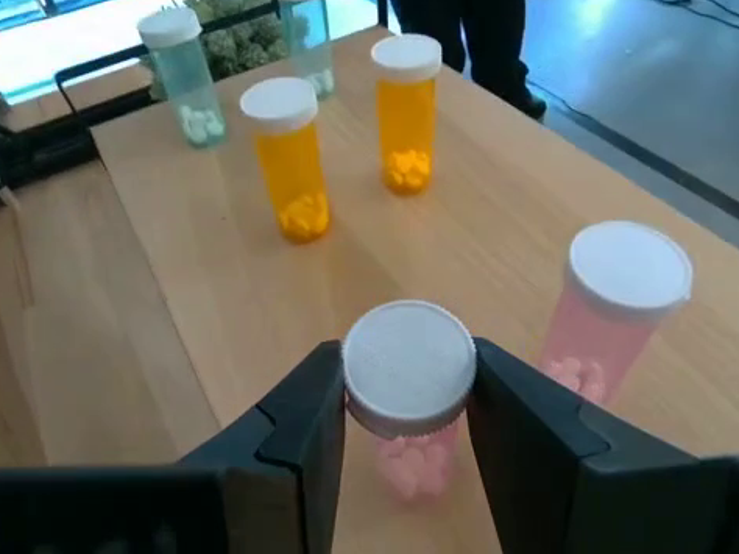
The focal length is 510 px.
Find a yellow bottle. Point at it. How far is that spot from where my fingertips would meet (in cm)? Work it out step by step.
Where the fingertips would meet: at (409, 359), depth: about 10.9 cm
Yellow bottle: at (279, 99), depth: about 17.1 cm
Forward = object depth - fingertip depth = 17.1 - 10.9 = 6.2 cm
Right of the fingertips: about -3.8 cm
Down from the fingertips: about -7.8 cm
Total distance = sqrt(forward^2 + right^2 + down^2) = sqrt(6.2^2 + (-3.8)^2 + (-7.8)^2) = 10.7 cm
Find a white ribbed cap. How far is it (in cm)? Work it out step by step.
Pixel: (169, 28)
Edges: (140, 38), (196, 17)
Apparent size = sqrt((196 - 140)^2 + (38 - 17)^2) = 60 px
Actual size: about 2.6 cm
Distance from the camera = focal length * actual size / apparent size = 510 * 2.6 / 60 = 22.1 cm
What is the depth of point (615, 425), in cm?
6.8
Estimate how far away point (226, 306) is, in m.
0.19
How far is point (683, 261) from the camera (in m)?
0.11
